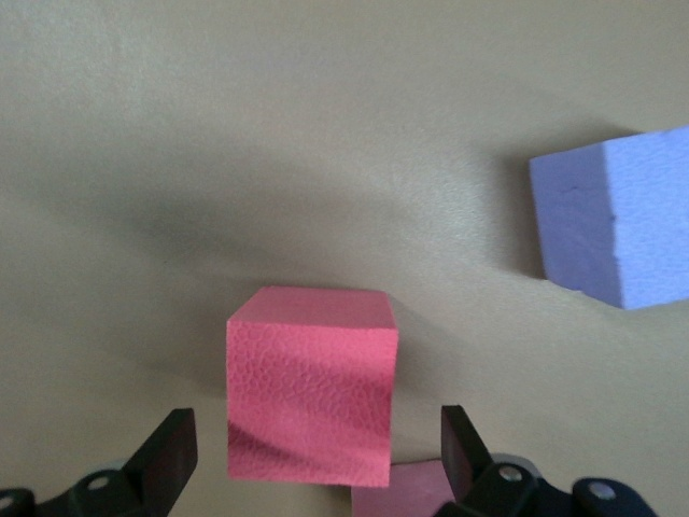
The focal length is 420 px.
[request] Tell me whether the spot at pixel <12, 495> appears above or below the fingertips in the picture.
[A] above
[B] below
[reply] B
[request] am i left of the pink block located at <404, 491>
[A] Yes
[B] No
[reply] A
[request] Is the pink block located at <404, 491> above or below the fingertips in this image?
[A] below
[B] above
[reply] A
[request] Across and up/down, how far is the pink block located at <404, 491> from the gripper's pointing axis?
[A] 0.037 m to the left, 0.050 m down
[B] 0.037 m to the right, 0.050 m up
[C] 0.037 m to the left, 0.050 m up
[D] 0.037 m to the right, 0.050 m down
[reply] D
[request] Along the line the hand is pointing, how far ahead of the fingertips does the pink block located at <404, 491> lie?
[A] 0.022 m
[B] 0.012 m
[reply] A
